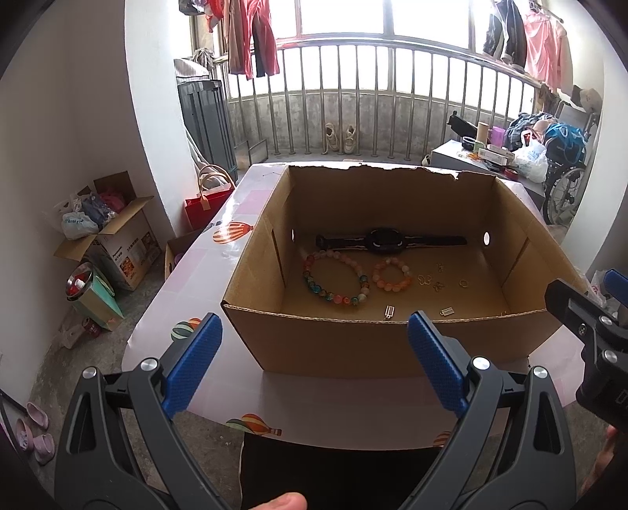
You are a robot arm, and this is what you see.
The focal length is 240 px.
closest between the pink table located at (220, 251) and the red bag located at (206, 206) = the pink table
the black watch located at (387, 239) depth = 32 centimeters
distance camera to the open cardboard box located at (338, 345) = 15 centimeters
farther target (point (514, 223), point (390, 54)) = point (390, 54)
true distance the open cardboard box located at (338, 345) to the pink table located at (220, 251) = 27 centimeters
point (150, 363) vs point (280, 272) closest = point (150, 363)
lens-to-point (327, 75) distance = 158 centimeters
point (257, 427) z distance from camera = 17 centimeters
